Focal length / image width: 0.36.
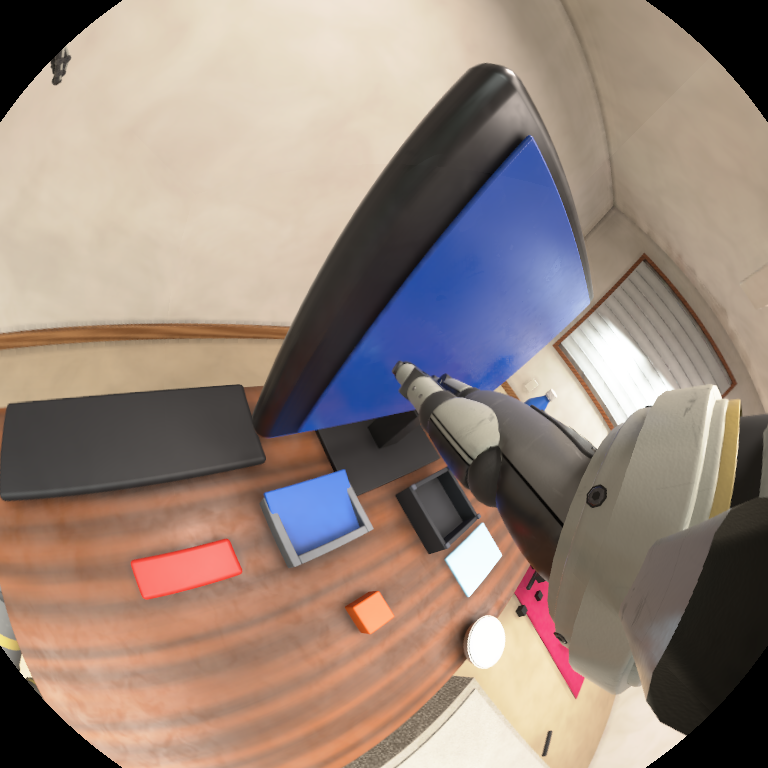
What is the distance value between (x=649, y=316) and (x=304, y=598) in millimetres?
3495

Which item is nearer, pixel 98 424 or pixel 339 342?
pixel 339 342

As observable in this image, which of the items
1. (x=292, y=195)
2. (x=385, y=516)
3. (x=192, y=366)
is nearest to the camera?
(x=385, y=516)

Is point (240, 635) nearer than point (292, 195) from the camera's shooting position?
Yes

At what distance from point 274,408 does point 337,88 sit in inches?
45.87

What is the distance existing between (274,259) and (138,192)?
72.7 cm

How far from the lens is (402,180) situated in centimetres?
11.4

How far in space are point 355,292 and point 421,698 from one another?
0.548 m

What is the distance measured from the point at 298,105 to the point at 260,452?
3.702 ft

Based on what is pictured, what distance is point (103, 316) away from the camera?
2.640 ft

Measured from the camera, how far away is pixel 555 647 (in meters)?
1.104

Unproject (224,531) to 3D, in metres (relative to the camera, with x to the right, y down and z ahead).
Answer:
(-0.206, 0.190, 0.286)

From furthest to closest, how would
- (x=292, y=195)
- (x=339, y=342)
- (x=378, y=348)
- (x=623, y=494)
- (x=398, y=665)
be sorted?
(x=292, y=195) → (x=398, y=665) → (x=378, y=348) → (x=339, y=342) → (x=623, y=494)

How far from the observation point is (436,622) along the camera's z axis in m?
0.344

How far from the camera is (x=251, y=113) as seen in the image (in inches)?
22.05

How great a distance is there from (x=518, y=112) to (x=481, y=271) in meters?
0.121

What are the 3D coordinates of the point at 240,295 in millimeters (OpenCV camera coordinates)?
(-725, -447, 1239)

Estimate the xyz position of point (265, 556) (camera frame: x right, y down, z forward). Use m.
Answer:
(-0.155, 0.226, 0.296)

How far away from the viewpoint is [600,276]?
2.324 m

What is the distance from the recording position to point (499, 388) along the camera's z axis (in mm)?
3224

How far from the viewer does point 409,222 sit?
0.131 m

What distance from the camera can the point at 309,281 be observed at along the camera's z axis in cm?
141.0

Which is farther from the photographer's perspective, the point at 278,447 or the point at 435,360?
the point at 278,447
